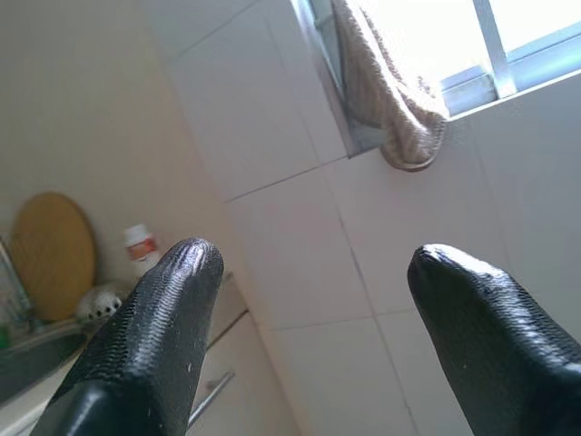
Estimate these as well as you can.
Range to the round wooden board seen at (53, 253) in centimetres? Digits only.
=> 87
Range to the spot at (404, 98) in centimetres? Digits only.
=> 48
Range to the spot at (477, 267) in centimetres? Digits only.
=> 8
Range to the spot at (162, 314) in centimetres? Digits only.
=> 7
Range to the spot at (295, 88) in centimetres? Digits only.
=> 54
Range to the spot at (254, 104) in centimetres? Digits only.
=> 57
